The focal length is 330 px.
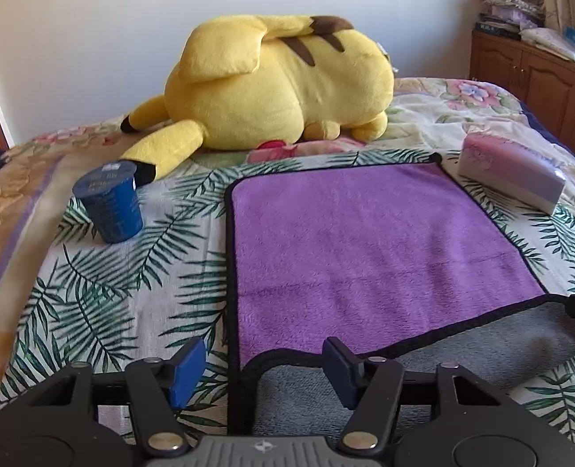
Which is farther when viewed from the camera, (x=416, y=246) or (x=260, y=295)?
(x=416, y=246)

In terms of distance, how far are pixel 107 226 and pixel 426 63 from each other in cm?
179.6

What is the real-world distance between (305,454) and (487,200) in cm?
41.1

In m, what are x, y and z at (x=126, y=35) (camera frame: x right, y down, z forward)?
(-0.689, -0.908, 1.149)

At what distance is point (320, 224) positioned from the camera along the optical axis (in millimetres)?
315

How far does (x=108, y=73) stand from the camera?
4.049 ft

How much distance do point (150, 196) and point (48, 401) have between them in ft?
1.11

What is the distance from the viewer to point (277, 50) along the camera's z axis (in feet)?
1.56

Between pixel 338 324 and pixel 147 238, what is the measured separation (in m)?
0.21

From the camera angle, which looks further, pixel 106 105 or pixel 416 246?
pixel 106 105

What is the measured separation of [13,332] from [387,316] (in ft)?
1.11

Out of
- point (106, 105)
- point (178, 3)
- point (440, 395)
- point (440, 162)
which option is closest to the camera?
point (440, 395)

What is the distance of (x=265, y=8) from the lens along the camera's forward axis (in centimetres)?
123.3

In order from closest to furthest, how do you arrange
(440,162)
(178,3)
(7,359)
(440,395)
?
(440,395), (7,359), (440,162), (178,3)

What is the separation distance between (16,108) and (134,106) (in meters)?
0.66

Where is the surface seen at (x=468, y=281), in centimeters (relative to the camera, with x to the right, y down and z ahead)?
(15.7, 3.7, 25.3)

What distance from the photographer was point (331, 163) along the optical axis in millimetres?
428

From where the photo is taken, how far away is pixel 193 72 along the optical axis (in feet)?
1.32

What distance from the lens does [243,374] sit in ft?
0.51

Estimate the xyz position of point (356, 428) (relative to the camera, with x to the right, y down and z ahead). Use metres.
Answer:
(0.016, 0.042, 0.061)

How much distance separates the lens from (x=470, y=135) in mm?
386

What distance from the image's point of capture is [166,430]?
57 mm

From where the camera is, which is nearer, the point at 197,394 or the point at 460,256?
the point at 197,394
